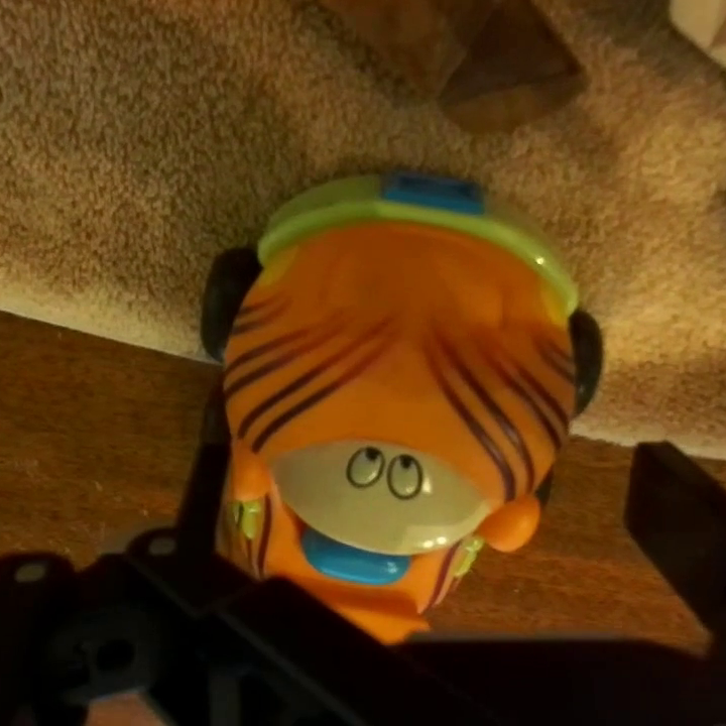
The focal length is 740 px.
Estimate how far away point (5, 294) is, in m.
0.211
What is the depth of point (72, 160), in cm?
18.5
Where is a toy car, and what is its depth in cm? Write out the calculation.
Location: (402, 343)
Edge pixels: (225, 335), (555, 461)
Apparent span = √((555 − 225)² + (461 − 335)²) = 353 px
Real span ≈ 7.6 cm
Distance from the camera = focal length × real span ÷ apparent span = 740 × 7.6 ÷ 353 = 15.9 cm
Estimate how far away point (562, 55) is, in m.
0.142
